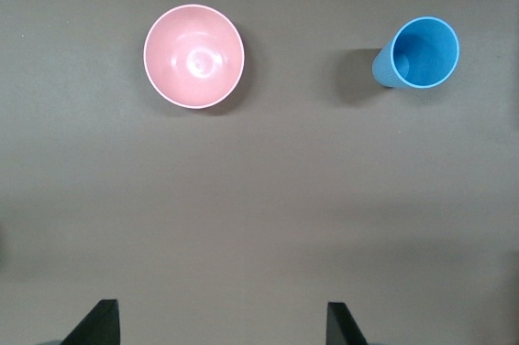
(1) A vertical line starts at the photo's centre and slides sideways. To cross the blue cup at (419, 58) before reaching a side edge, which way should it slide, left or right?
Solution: right
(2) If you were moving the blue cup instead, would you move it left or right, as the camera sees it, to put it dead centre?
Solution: left
